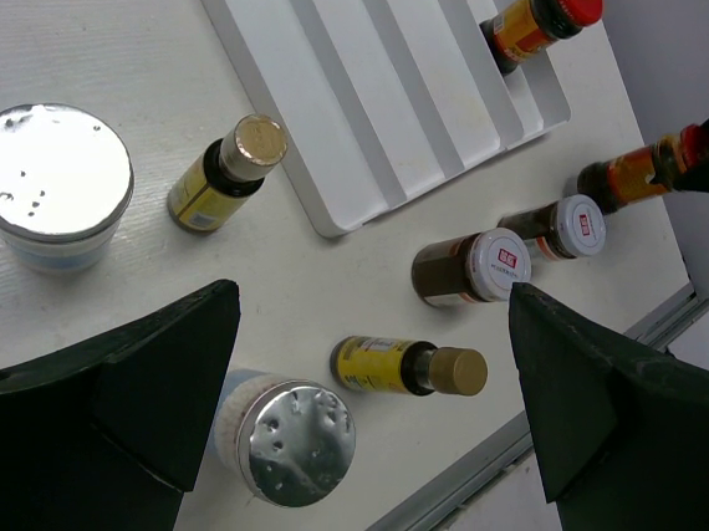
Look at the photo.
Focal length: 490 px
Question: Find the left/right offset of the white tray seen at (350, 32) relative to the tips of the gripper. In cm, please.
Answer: 3.5 cm left

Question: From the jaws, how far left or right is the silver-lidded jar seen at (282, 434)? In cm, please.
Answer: 4.5 cm left

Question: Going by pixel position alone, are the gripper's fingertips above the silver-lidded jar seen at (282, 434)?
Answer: Yes

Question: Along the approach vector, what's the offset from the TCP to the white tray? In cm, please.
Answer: Around 37.0 cm

